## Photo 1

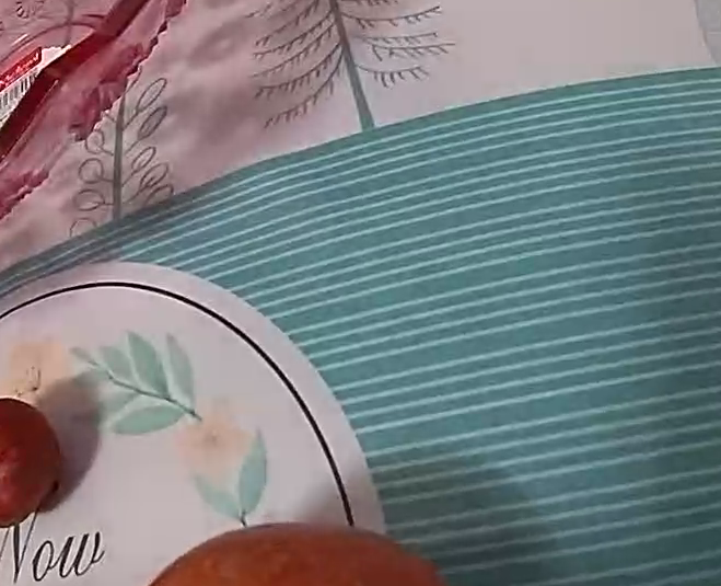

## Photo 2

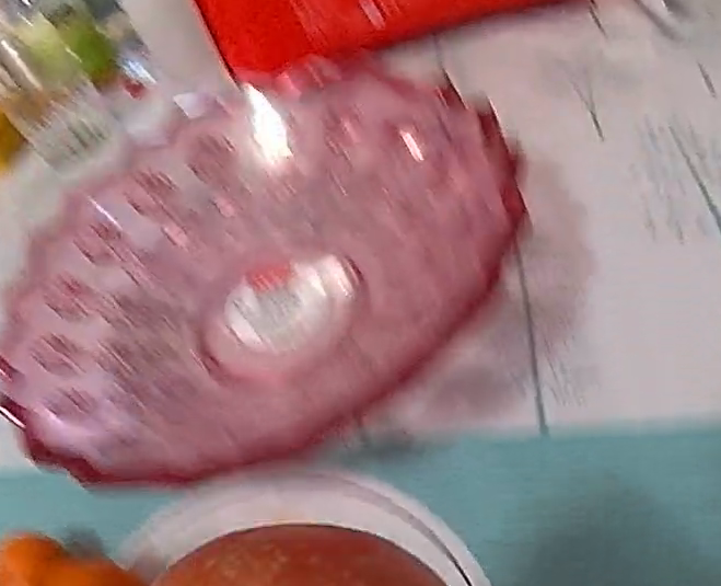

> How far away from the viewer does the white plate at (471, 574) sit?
9.5 in
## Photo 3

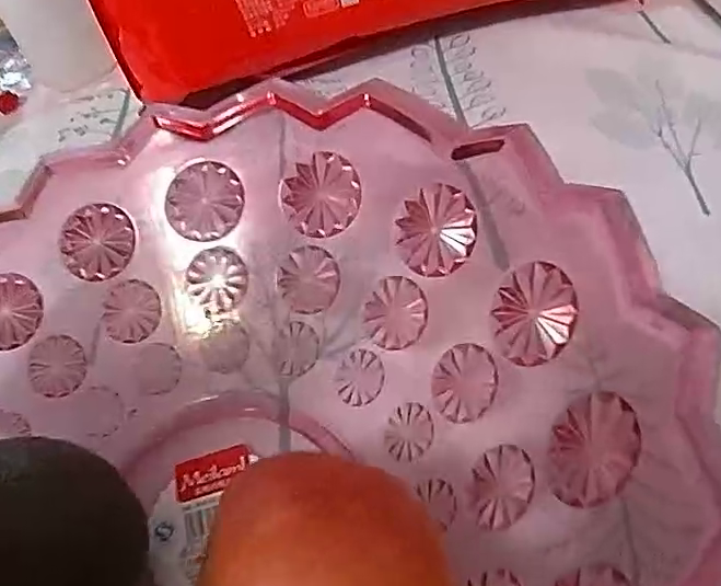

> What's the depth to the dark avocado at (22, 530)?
6.0 in
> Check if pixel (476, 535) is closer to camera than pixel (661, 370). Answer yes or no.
no
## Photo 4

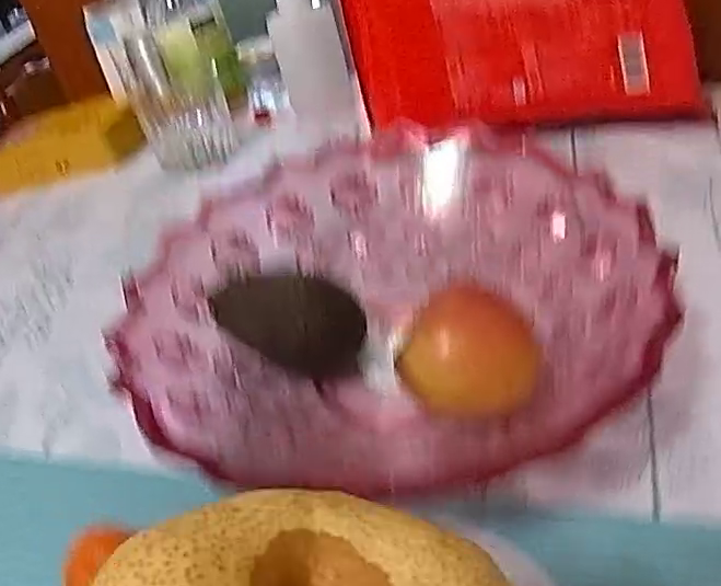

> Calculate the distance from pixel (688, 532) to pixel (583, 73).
14.7 in
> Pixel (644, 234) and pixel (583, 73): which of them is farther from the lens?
pixel (583, 73)
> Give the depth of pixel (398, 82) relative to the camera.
20.2 in
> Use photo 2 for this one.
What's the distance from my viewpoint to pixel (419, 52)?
20.3 in
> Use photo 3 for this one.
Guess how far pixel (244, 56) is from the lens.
12.9 in
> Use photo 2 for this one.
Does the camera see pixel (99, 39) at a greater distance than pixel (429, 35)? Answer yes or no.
yes
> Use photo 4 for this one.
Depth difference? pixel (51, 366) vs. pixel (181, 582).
13.7 in
